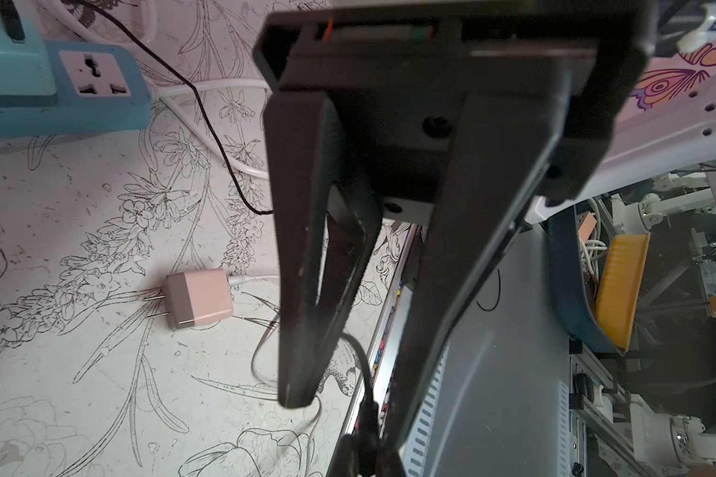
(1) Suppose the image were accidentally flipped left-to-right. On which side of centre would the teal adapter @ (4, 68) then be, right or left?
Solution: right
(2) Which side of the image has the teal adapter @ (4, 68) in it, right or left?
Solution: left
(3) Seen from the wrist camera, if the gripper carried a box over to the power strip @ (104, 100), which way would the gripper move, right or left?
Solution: left
